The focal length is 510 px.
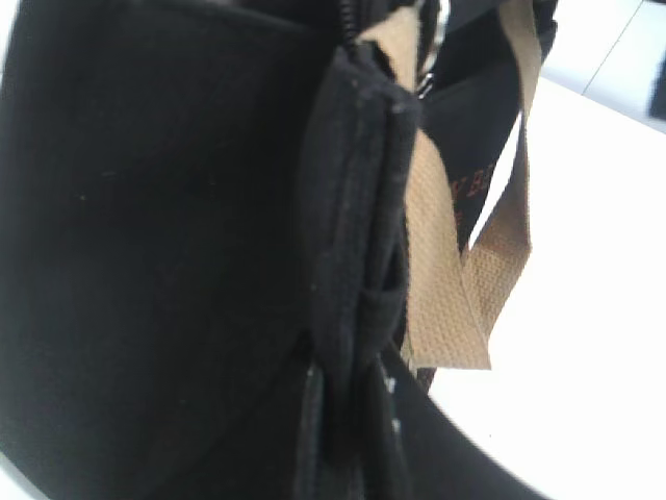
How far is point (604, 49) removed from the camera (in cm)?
60.0

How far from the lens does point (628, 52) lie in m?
0.591

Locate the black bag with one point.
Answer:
[157,208]

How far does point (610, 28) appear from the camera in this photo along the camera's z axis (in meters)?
0.586
